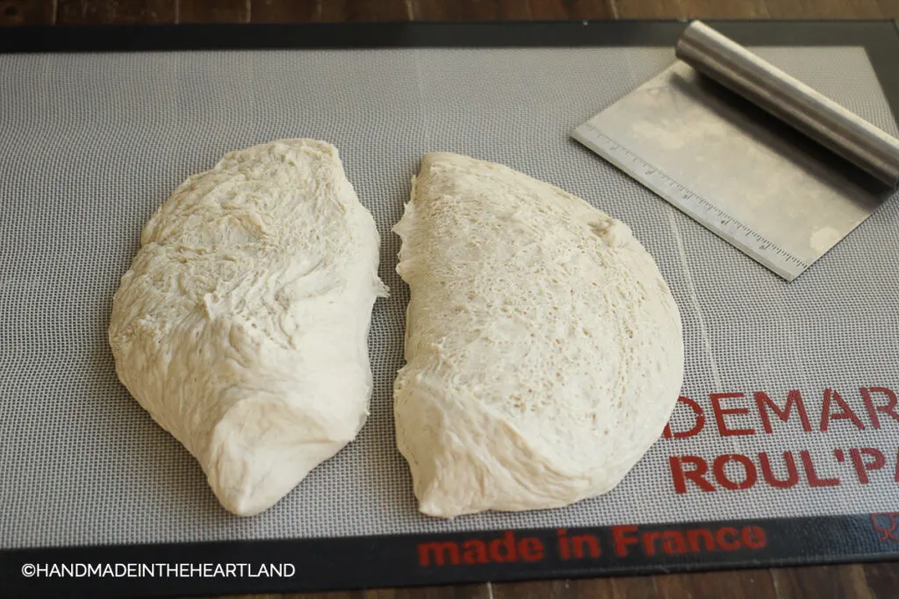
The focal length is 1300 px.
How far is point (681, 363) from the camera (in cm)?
66.7
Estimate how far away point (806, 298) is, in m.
0.708
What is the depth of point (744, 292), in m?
0.708
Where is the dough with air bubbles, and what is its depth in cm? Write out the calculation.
Pixel: (526, 344)
Endpoints: (499, 166), (550, 506)
Apparent size = sqrt((550 - 499)**2 + (506 - 166)**2) = 344 px
Real size ~ 17.1 cm
Depth = focal length * real size / apparent size = 1300 * 17.1 / 344 = 64.6 cm
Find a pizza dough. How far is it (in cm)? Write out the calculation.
Pixel: (255, 317)
Endpoints: (233, 511), (273, 142)
Apparent size = sqrt((273 - 233)**2 + (511 - 142)**2) = 371 px
Real size ~ 18.4 cm
Depth = focal length * real size / apparent size = 1300 * 18.4 / 371 = 64.5 cm
